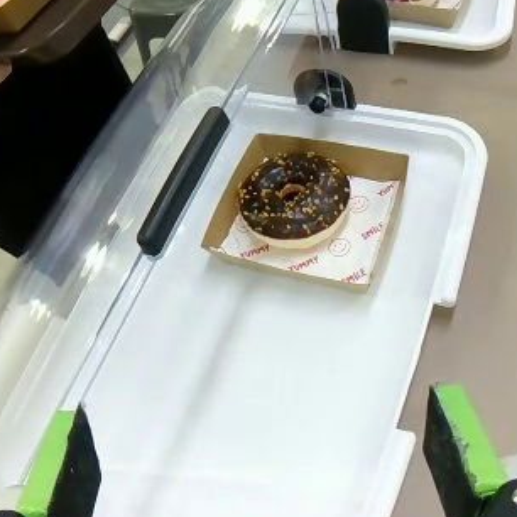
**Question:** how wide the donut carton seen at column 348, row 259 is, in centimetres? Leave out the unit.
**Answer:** 14.7

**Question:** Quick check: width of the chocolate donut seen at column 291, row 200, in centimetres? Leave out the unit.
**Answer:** 9.0

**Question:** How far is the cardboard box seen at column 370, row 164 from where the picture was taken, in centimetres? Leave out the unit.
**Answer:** 51.4

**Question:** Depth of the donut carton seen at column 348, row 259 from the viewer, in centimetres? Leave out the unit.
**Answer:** 48.0

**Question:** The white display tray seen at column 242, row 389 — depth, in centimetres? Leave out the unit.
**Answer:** 44.1

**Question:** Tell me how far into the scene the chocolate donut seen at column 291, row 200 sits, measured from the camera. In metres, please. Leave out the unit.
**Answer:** 0.494

